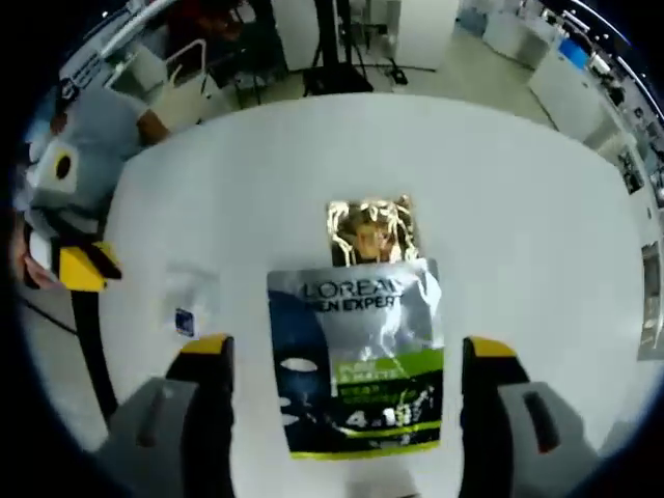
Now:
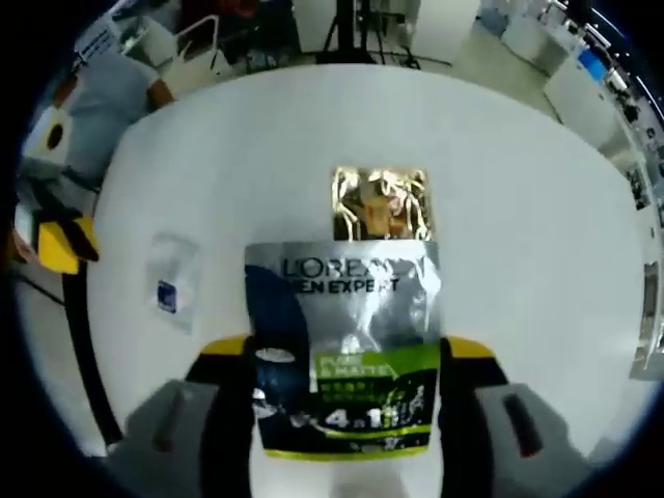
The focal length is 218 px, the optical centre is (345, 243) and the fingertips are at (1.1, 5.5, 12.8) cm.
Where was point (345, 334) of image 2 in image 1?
[360, 344]
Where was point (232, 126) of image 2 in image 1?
[232, 163]
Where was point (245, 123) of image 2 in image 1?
[244, 161]
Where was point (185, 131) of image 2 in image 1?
[185, 167]
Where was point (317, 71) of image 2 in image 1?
[306, 104]
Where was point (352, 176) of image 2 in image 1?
[343, 209]
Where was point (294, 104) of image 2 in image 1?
[287, 140]
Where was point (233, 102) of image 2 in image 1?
[229, 138]
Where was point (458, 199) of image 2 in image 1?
[443, 218]
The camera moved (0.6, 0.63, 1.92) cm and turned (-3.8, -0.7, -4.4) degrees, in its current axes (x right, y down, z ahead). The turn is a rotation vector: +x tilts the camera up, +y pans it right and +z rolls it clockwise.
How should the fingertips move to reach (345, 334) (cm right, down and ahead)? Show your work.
Same point in image 1: (360, 344)
Lens distortion: small
Without the rotation = (360, 344) rotated by (3.8, 0.7, 4.4) degrees = (355, 328)
Parallax in x = 355 - 345 = 10 px
Pixels from centre = 355 - 345 = 10 px
Depth = (focal length * move right - pixels from centre * move ahead) / parallax = (218 * 0.6 - 10 * 1.92) / 10 = (130.8 - 19.2) / 10 = 111.6 / 10 = 11.2 cm
Right of the camera ≈ 0.0 cm
Down from the camera ≈ 5.0 cm
Offset = (right, down, depth) - fingertips = (0.0, 5.0, 11.2) - (1.1, 5.5, 12.8) = (-1.1, -0.5, -1.6) cm
Is that point where the fingertips would close? yes
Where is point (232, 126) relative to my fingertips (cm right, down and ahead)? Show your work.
Same point in image 1: (232, 163)
Lens distortion: too large to triangulate
Depth by eye ≈ 14.9 cm
Right of the camera ≈ -9.7 cm
Down from the camera ≈ -10.1 cm
Offset = (right, down, depth) - fingertips = (-9.7, -10.1, 14.9) - (1.1, 5.5, 12.8) = (-10.8, -15.6, 2.1) cm
Is that point where the fingertips would close? no
